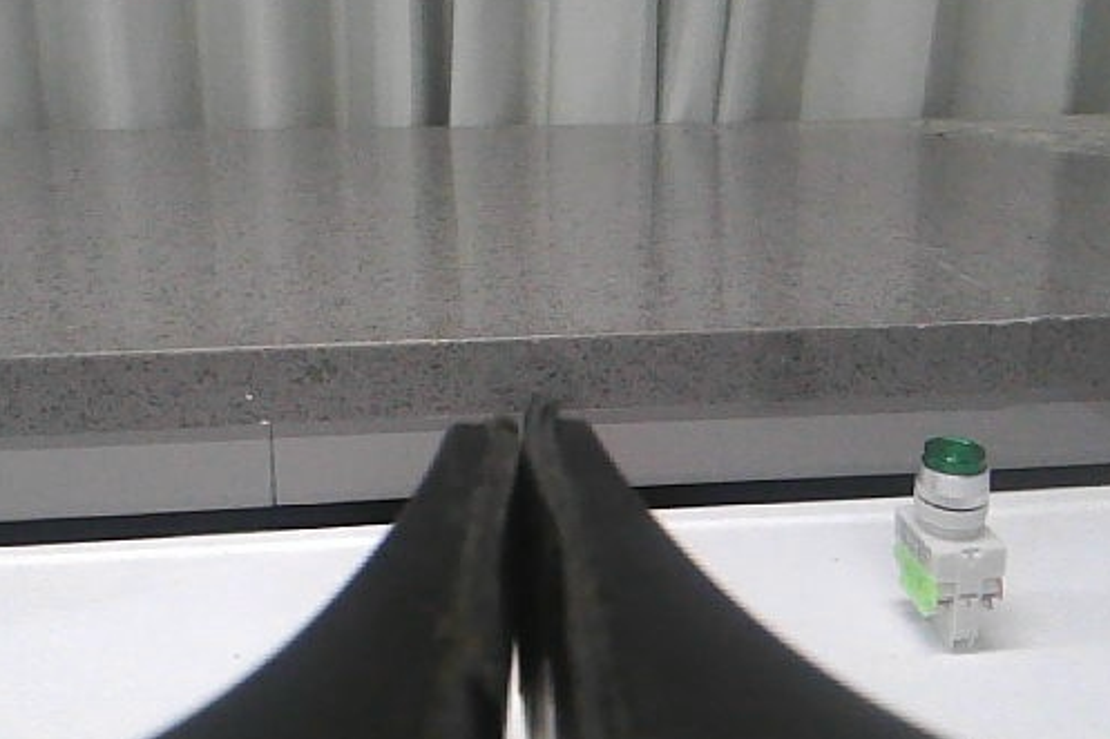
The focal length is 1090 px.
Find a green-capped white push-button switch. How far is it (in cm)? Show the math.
Position in the image: (950, 543)
Endpoints: (928, 441), (970, 649)
Size in pixels = √((970 - 928)² + (649 - 441)²) = 212 px
Physical size ≈ 8.5 cm
Distance = focal length × physical size / size in pixels = 1090 × 8.5 / 212 = 43.7 cm
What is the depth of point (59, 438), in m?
0.512
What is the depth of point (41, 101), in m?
1.119
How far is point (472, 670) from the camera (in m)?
0.075
